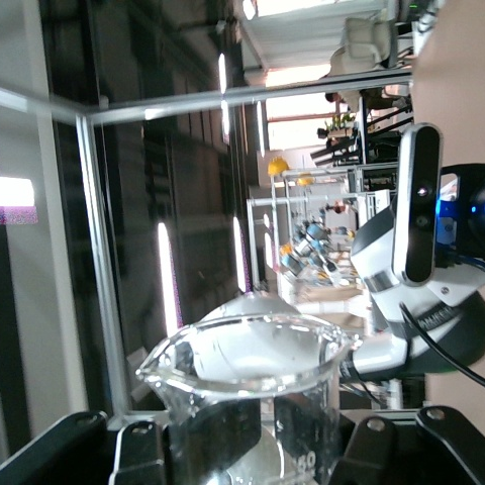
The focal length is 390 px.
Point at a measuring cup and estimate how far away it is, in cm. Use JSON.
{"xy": [246, 384], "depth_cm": 10.4}
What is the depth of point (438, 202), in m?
0.235
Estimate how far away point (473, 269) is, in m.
0.270
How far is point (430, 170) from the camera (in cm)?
23.0
